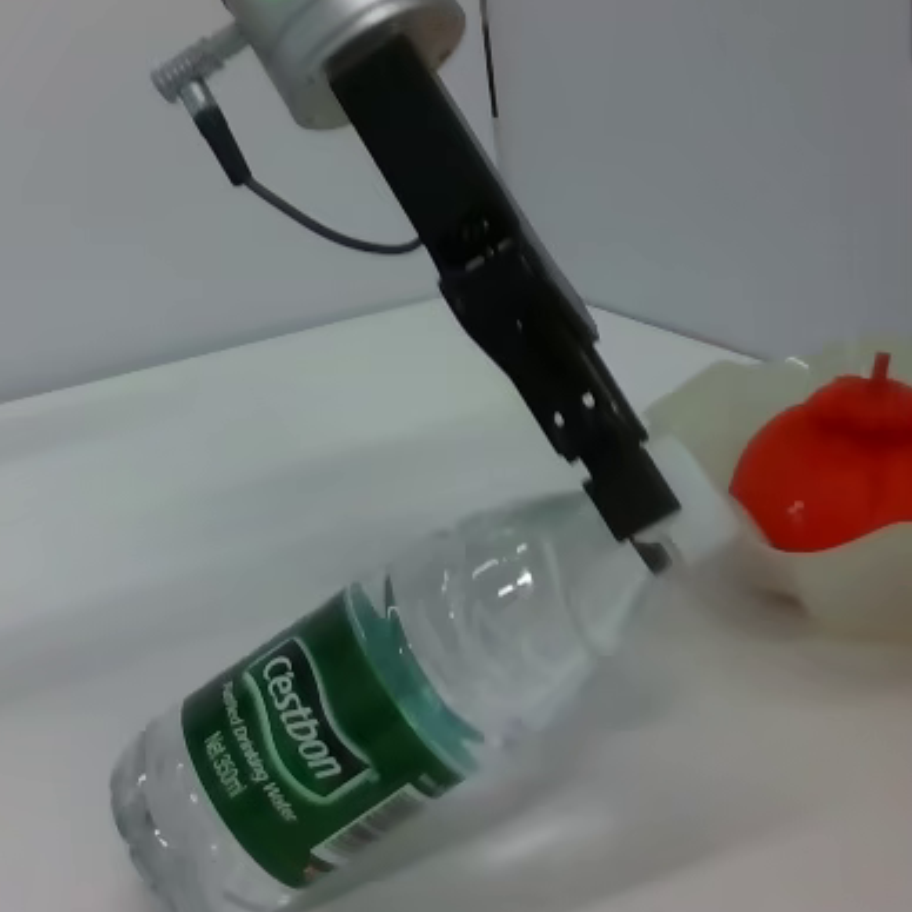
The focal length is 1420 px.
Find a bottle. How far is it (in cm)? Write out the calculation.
Pixel: (443, 661)
Edge pixels: (140, 870), (704, 479)
Size in the image = sqrt((704 - 140)**2 + (870 - 479)**2) = 686 px
Actual size ~ 18.7 cm
Depth = focal length * actual size / size in the image = 1420 * 18.7 / 686 = 38.7 cm
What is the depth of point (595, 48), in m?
0.871
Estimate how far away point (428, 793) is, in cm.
37.0
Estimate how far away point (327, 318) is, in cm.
101.0
